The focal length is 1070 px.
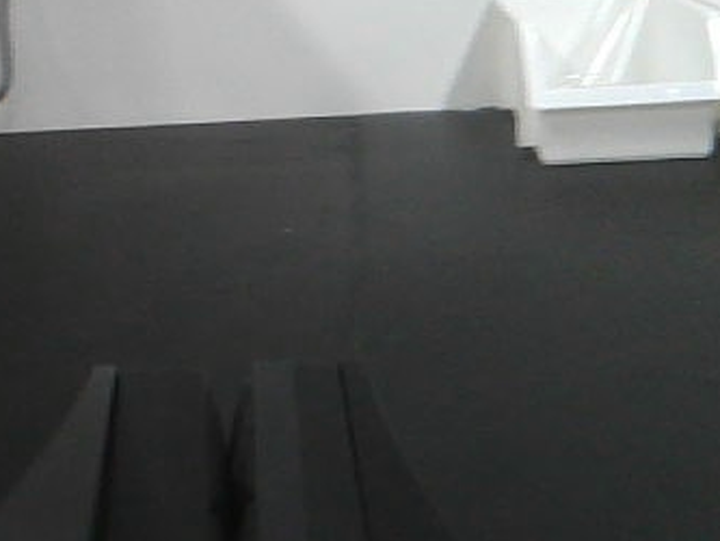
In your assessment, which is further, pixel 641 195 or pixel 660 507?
pixel 641 195

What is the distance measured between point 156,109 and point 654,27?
48.4 cm

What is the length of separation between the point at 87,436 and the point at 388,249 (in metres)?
0.634

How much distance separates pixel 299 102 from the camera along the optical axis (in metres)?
1.081

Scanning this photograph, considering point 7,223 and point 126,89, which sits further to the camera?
point 126,89

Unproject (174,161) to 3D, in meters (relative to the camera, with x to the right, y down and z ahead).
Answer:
(-0.168, -0.098, 0.954)

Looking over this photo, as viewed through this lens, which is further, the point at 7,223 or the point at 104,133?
the point at 104,133

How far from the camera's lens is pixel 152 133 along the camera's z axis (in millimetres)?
1057

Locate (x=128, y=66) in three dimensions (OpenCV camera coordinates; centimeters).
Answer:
(-23.5, -20.9, 106.4)

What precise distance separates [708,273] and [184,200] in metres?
0.393

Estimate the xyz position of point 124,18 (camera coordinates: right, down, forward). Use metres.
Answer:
(-0.236, -0.254, 1.045)

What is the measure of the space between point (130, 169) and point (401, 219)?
0.927 feet

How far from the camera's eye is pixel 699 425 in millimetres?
520

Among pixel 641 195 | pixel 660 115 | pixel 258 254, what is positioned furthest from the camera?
pixel 660 115

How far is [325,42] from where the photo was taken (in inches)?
41.65

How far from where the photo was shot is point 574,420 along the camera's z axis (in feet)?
1.731

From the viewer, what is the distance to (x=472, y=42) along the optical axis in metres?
1.060

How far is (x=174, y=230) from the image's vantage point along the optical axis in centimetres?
78.7

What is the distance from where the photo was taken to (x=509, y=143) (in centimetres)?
95.2

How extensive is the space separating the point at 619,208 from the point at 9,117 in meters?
0.633

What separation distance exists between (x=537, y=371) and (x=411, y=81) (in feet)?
1.832

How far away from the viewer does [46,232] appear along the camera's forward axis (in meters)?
0.793

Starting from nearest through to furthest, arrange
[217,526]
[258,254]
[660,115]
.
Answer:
[217,526] → [258,254] → [660,115]
